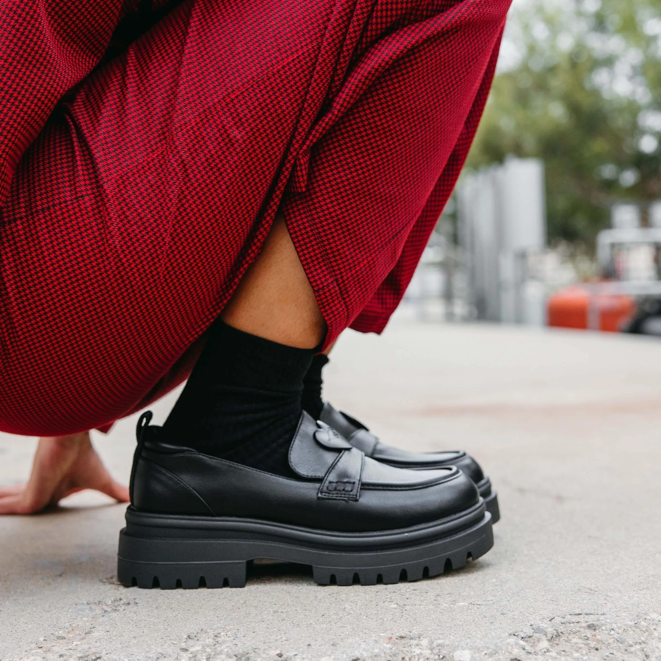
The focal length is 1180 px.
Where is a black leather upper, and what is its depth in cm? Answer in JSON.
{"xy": [300, 500], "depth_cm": 90.2}
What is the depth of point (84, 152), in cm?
84.3
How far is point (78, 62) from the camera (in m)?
0.862
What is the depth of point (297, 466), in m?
0.912
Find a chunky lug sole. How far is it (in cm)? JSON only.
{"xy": [320, 550], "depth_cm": 89.6}
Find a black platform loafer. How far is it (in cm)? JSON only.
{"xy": [295, 516], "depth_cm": 90.1}
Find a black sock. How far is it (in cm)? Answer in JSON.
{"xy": [242, 400], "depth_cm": 91.4}
